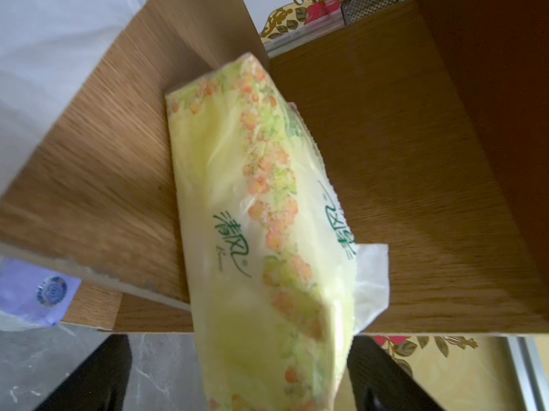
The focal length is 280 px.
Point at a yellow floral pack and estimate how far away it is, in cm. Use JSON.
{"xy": [267, 239], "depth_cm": 9.6}
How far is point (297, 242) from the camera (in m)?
0.10
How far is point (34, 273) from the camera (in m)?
0.15
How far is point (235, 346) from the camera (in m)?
0.10
